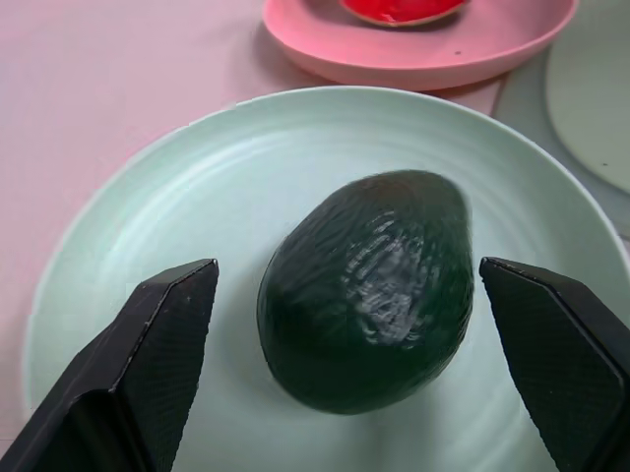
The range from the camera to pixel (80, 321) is 0.138 m.
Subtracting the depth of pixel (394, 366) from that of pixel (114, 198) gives 0.076 m.
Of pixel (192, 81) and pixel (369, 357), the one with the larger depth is pixel (192, 81).
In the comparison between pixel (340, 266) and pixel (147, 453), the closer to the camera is pixel (147, 453).
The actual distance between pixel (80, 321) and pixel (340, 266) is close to 0.103 m.
